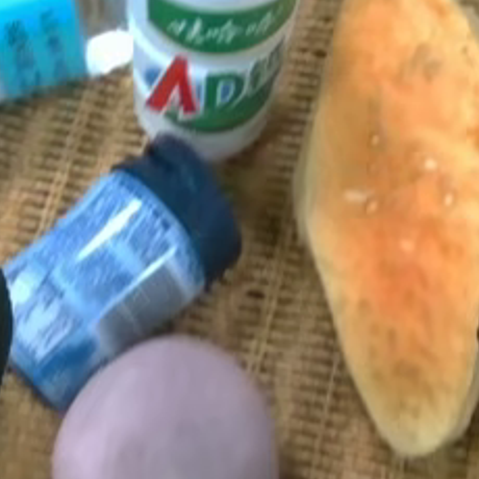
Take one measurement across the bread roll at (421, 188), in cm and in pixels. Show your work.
Actual span: about 12.0 cm
Opposite edges: (362, 396), (471, 16)
Span in the image = sqrt((471 - 362)^2 + (396 - 16)^2) = 395 px
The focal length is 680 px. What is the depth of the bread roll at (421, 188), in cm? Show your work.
Distance = focal length * actual span / span in the image = 680 * 12.0 / 395 = 20.7 cm
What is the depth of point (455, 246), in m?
0.194
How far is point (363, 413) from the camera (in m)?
0.238
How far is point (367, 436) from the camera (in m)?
0.235
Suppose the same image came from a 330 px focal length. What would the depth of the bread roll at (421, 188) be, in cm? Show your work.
Distance = focal length * actual span / span in the image = 330 * 12.0 / 395 = 10.0 cm
